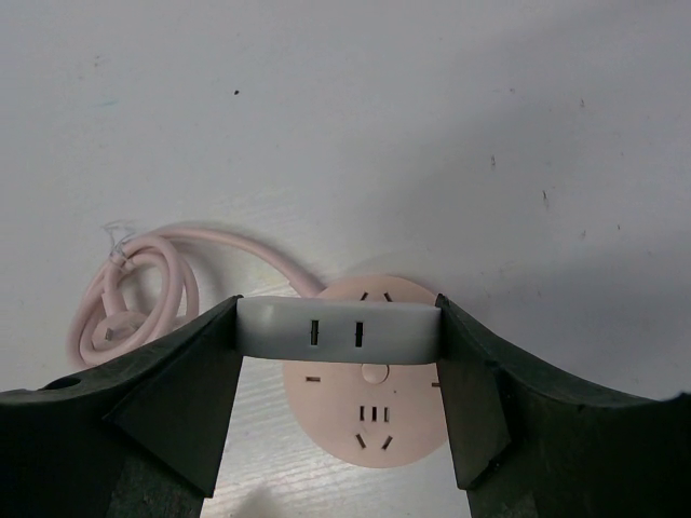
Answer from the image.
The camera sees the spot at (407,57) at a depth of 27 centimeters.
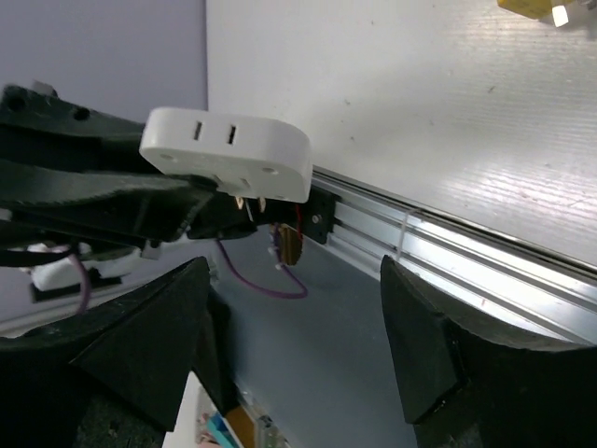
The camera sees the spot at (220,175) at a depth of 15 centimeters.
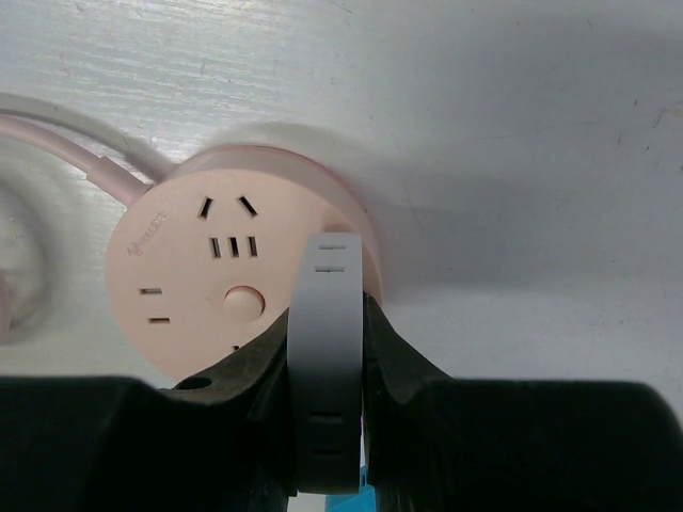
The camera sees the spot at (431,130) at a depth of 14 centimeters.
